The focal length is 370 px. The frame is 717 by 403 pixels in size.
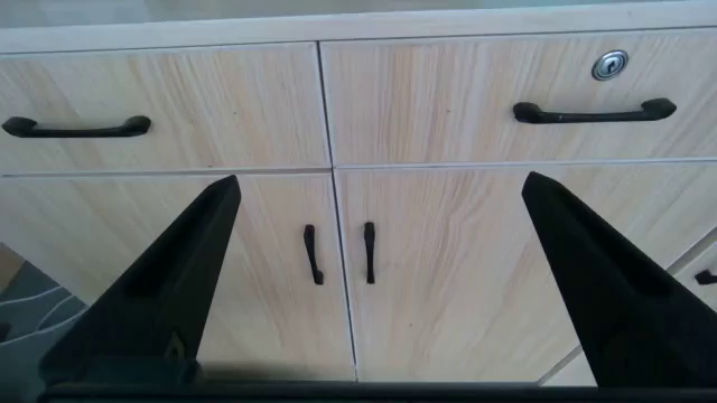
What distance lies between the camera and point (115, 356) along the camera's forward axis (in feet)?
0.200

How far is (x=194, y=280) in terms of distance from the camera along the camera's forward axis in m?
0.086

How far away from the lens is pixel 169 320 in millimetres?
73

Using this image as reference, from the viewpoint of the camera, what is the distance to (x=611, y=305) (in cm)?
7.9

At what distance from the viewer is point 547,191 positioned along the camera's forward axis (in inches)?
4.30

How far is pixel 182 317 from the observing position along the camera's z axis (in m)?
0.079

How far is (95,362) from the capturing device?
0.058 meters

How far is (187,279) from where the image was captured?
3.20 inches

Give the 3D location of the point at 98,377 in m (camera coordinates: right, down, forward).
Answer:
(-0.042, 0.029, 0.058)

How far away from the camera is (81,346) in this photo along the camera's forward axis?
63mm
